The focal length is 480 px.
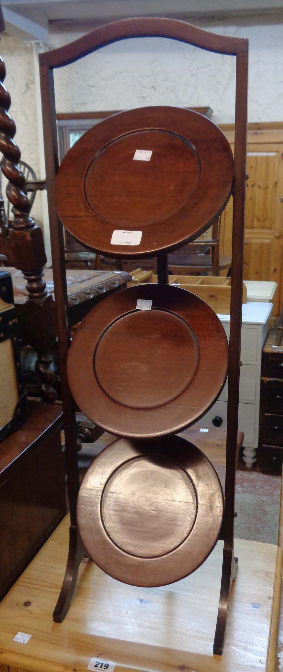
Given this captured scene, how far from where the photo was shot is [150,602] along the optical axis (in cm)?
115

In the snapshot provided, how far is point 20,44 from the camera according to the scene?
4.34 m

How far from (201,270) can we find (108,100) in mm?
2122

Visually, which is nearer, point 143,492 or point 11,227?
point 143,492

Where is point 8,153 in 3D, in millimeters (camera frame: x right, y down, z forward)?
(-349, -481, 1260)

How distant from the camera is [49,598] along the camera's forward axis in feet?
3.80

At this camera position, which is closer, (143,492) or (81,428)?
(143,492)

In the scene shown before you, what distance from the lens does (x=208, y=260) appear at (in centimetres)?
331

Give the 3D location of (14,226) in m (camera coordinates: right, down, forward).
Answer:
(-0.35, -0.31, 1.34)

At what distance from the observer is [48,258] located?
16.5ft

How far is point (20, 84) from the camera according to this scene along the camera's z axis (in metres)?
4.43

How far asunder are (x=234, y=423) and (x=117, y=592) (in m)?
0.54

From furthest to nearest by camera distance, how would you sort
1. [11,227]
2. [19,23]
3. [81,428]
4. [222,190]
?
1. [19,23]
2. [81,428]
3. [11,227]
4. [222,190]

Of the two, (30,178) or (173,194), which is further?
(30,178)

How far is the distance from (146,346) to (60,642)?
2.20 ft

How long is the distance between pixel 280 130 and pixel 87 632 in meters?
3.94

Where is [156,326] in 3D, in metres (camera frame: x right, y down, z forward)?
(0.03, -0.02, 1.01)

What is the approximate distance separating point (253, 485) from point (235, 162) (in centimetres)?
185

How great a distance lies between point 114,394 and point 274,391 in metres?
1.51

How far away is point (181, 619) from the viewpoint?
1096mm

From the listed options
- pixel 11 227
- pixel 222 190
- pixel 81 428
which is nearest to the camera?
pixel 222 190

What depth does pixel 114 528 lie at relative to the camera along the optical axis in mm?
1033

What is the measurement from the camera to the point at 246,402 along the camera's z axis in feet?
7.86
